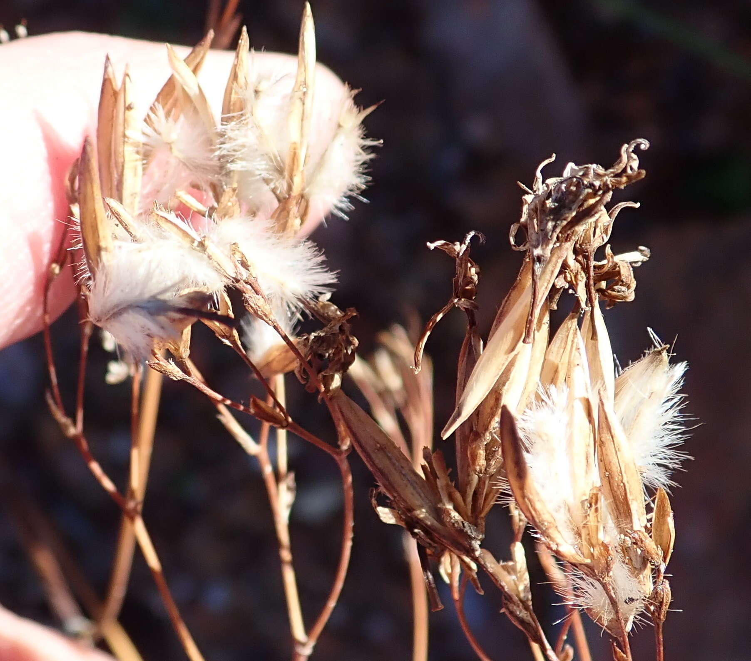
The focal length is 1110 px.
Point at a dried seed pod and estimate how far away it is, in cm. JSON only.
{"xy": [532, 492], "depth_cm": 6.8}
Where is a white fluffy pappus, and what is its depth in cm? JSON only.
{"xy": [273, 144], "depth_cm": 8.2}
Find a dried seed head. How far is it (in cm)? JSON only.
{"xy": [652, 414], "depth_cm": 7.4}
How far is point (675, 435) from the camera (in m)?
0.076
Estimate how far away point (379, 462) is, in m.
0.074
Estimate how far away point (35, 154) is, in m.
0.103
